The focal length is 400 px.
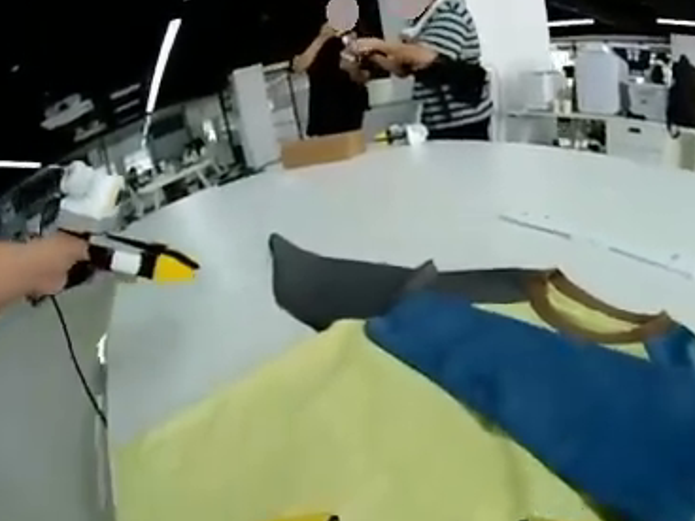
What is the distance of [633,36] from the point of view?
4264mm

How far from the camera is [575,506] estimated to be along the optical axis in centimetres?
14.8

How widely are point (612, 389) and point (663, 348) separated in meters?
0.07

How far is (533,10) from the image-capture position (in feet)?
8.58

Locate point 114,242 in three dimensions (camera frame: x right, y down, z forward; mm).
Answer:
(-265, -31, 399)

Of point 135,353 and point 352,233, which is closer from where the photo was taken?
point 135,353

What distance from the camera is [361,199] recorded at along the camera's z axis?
2.670 feet

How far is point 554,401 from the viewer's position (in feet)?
0.71

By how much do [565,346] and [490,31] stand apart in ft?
9.86

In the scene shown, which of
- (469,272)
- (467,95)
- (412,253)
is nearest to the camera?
(469,272)

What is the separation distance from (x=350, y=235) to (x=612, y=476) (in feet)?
1.66

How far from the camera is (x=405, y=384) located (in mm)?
274

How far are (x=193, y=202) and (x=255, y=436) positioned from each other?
133.2 cm

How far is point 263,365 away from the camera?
0.34 metres

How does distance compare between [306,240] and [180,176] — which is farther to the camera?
[180,176]

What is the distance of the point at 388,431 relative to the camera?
0.24 meters

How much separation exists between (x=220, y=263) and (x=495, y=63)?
273.6 centimetres

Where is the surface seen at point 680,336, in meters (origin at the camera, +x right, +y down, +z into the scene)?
(0.254, 0.049, 0.225)

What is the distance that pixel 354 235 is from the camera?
612 millimetres

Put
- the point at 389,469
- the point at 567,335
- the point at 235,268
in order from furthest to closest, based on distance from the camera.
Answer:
the point at 235,268, the point at 567,335, the point at 389,469

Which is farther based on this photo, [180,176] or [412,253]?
[180,176]

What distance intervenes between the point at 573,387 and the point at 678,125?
2.21m

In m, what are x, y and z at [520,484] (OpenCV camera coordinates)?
(0.090, 0.118, 0.173)
